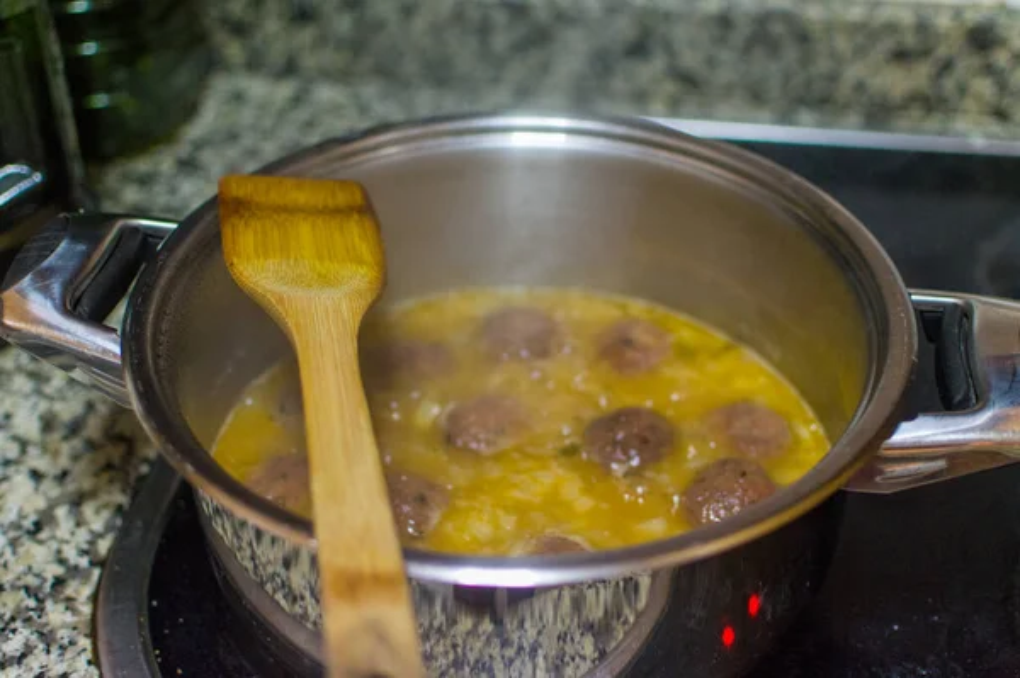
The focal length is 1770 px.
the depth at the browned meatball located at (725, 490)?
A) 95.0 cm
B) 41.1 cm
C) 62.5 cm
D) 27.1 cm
C)
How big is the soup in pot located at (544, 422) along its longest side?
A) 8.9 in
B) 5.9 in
A)
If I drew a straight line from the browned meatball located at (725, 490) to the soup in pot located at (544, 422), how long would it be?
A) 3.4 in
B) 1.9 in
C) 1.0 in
A)
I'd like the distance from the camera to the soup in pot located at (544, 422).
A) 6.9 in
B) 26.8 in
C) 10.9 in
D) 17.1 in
B)
